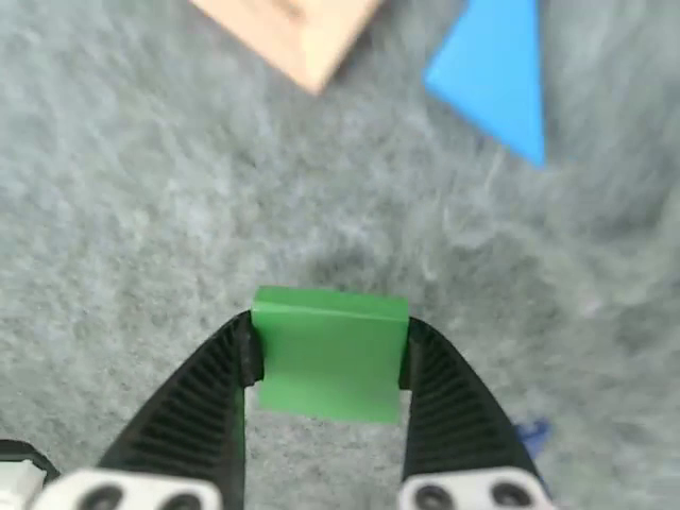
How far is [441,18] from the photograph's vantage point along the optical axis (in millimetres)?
106

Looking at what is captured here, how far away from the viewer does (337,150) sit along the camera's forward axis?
0.122 meters

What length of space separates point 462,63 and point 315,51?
0.104 feet

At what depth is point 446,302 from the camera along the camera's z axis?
14.3 centimetres

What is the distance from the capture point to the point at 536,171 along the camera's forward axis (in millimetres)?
122

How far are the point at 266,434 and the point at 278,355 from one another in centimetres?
6.4

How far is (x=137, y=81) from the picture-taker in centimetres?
11.7

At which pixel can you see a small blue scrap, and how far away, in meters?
[531, 434], 0.162 meters

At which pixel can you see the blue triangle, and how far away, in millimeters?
(494, 74), 103 millimeters

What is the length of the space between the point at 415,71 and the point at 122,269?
0.330 feet

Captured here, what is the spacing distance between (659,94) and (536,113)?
32 mm

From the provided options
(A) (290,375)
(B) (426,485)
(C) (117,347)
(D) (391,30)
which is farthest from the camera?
(C) (117,347)

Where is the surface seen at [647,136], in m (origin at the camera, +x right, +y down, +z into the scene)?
(0.072, -0.029, 0.116)

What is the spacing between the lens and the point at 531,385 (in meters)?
0.156

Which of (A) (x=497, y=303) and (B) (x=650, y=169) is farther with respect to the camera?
(A) (x=497, y=303)

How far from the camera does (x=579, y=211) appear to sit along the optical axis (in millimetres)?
126

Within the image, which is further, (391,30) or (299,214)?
(299,214)

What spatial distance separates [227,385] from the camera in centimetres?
9.7

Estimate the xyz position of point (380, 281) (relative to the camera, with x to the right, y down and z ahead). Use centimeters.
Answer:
(0.9, 0.7, 14.0)
